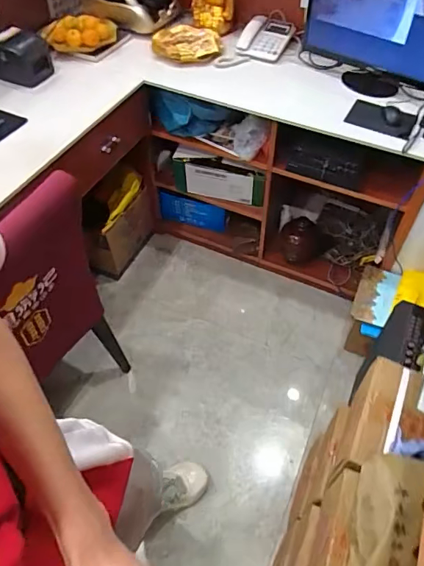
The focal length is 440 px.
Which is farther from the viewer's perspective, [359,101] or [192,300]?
[192,300]

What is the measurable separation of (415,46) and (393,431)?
110.3cm

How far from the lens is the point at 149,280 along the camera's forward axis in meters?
1.91

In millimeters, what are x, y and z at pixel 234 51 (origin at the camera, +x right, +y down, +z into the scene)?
(80, -821, 1476)

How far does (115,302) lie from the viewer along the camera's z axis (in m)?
1.83

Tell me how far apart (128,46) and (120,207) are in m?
0.58

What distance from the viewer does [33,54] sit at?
4.244ft

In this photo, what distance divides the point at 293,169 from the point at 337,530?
102.5 centimetres

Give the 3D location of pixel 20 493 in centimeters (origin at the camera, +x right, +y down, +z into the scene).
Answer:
(-16.7, 18.3, 42.3)

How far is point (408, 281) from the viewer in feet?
4.92

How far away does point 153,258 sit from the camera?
2023 millimetres

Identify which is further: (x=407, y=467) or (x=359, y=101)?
(x=359, y=101)

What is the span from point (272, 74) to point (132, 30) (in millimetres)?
533

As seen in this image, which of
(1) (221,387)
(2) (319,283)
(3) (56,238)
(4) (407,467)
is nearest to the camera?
(4) (407,467)

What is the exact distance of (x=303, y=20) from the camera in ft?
4.70

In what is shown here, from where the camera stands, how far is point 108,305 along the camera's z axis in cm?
181.9

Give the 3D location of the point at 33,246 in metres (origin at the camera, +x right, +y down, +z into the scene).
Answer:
(-0.483, -0.102, 1.229)

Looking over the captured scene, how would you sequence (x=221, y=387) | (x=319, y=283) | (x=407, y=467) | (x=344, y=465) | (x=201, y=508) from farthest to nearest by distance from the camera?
(x=319, y=283) → (x=221, y=387) → (x=201, y=508) → (x=344, y=465) → (x=407, y=467)

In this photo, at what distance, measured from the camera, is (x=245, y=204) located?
166.8 centimetres

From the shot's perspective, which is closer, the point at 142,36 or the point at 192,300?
the point at 142,36

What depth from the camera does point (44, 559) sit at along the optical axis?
45.3 centimetres

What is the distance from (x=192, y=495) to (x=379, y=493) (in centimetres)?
79.9

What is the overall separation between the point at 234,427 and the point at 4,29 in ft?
4.79
